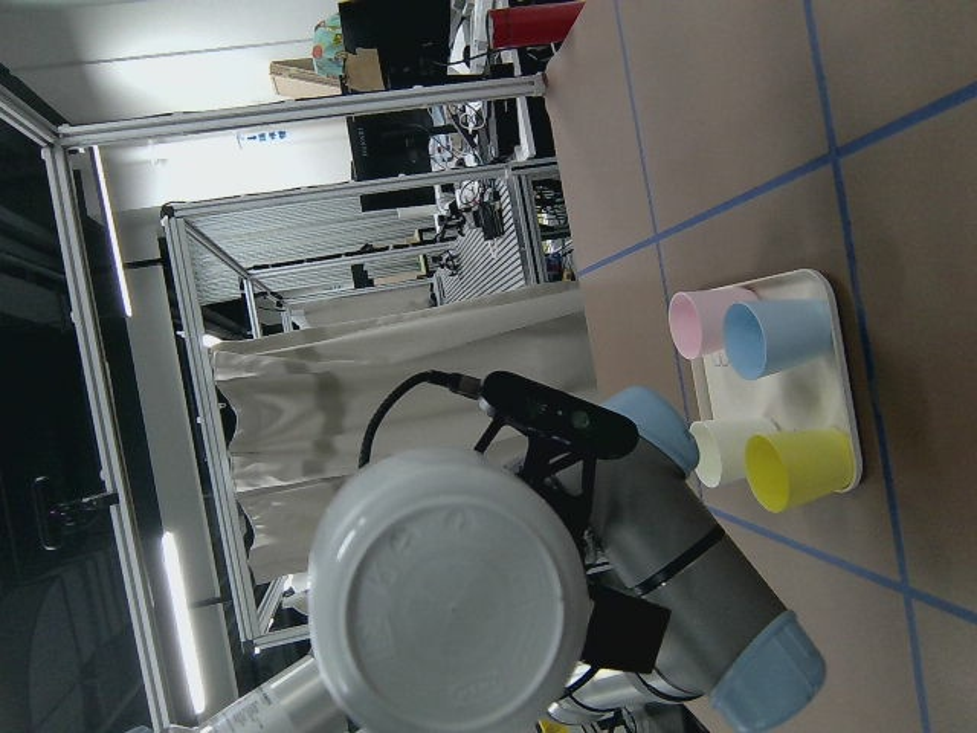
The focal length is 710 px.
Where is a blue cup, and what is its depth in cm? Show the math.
Location: (771, 336)
Endpoints: (776, 302), (780, 370)
Size in the image = √((780 - 776)² + (370 - 302)²) = 68 px
Actual size ≈ 6.5 cm
Distance from the camera = focal length · actual size / size in the image = 710 · 6.5 / 68 = 67.9 cm
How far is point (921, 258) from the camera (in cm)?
55.2
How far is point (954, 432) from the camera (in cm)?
55.1
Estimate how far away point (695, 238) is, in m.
0.91
